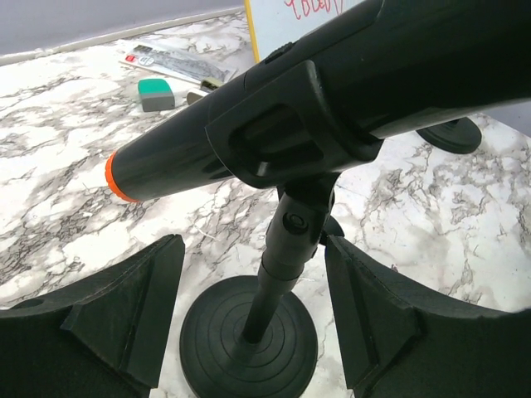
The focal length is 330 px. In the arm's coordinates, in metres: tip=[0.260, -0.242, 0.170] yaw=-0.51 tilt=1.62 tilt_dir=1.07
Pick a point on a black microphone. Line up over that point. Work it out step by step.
Black microphone: pixel (395, 66)
Spot straight below the gripper: (253, 244)
Error right in the image ≈ 0.020 m
Error up in the image ≈ -0.015 m (measured in the arm's xy plane; from this camera angle, the point appears above the landing spot)
Image right, in the arm's axes = (cos(yaw), sin(yaw)) = (cos(-0.51), sin(-0.51)) = (0.873, -0.488)
Image up, in the arm's axes = (-sin(yaw), cos(yaw)) = (0.488, 0.873)
Move = error right * image right + error up * image up = 0.020 * (0.873, -0.488) + (-0.015) * (0.488, 0.873) = (0.010, -0.023) m
Target = tip + move = (0.260, -0.242) + (0.010, -0.023) = (0.270, -0.265) m
Length of the move = sqrt(0.010^2 + (-0.023)^2) = 0.025 m
Lined up before the move (within 0.02 m)? 0.025 >= 0.02, so no
